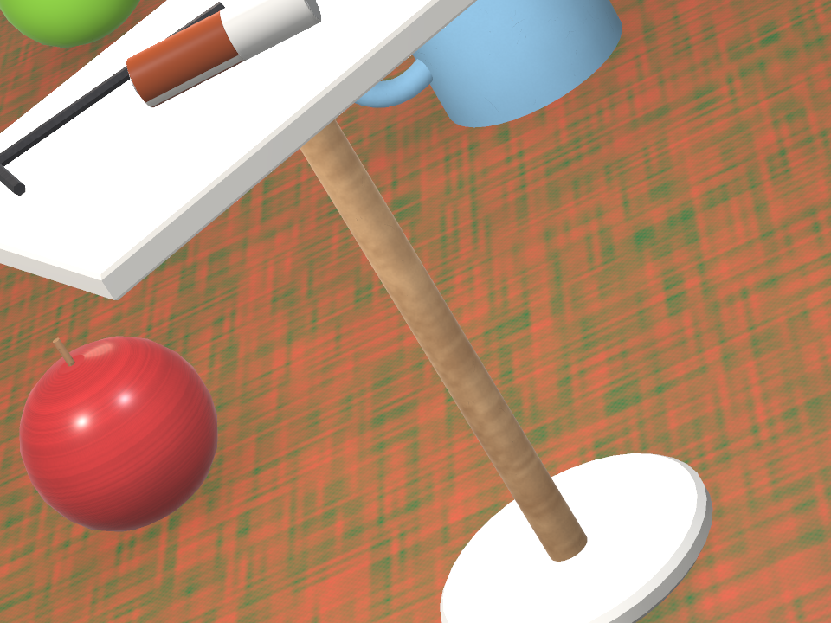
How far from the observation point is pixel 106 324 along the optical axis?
4.011 ft

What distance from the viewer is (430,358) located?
882 millimetres

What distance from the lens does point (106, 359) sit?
1048 millimetres

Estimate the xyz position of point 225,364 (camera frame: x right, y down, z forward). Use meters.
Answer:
(-0.068, 0.019, 1.143)

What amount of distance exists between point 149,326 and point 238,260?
4.2cm

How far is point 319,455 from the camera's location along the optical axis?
3.454ft

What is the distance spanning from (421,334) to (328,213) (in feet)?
1.093

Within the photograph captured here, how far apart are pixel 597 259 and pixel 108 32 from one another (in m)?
0.470

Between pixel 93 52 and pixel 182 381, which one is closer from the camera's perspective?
pixel 182 381

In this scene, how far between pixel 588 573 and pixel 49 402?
226mm

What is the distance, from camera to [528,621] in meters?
0.895

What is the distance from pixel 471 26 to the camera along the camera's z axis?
46.12 inches

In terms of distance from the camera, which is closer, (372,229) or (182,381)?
(372,229)

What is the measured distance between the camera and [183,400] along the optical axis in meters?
1.047

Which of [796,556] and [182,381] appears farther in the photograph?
[182,381]

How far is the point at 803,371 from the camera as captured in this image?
0.947m

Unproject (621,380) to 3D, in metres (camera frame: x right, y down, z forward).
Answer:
(0.064, 0.021, 0.996)
